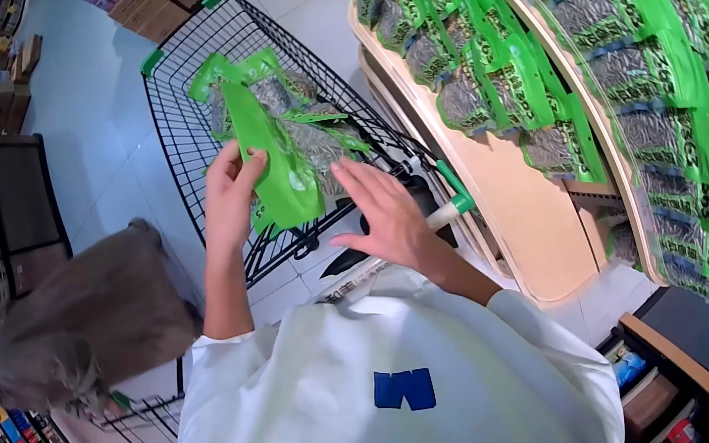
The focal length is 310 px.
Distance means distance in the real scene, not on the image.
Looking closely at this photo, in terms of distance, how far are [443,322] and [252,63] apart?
91.2cm

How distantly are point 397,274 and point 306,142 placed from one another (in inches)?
10.46

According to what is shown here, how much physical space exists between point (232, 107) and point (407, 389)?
0.322 meters

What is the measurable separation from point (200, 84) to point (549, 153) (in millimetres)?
1038

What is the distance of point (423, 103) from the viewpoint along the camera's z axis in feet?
2.218

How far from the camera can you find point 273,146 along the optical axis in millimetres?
312

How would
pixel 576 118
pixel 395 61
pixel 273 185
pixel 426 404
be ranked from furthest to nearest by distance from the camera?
pixel 395 61
pixel 576 118
pixel 273 185
pixel 426 404

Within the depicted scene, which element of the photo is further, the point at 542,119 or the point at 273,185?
the point at 542,119

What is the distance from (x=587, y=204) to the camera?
634mm

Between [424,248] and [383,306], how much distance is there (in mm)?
91

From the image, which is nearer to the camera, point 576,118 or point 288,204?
point 288,204

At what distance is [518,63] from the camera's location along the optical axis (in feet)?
1.506

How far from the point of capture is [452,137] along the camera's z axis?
0.680 metres

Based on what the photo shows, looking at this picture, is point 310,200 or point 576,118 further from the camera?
point 576,118

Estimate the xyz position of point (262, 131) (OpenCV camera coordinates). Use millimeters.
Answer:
(-99, -97, 306)

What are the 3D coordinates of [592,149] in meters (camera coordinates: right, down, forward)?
(0.444, -0.142, 0.432)

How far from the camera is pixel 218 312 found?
0.324m

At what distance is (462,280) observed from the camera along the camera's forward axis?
0.356 meters

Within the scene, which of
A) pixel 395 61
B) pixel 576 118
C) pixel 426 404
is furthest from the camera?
pixel 395 61

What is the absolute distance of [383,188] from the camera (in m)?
0.353

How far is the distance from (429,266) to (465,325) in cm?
8.4

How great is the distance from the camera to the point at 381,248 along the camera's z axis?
0.351m

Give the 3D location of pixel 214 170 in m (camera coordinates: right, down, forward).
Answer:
(-0.139, -0.051, 0.278)
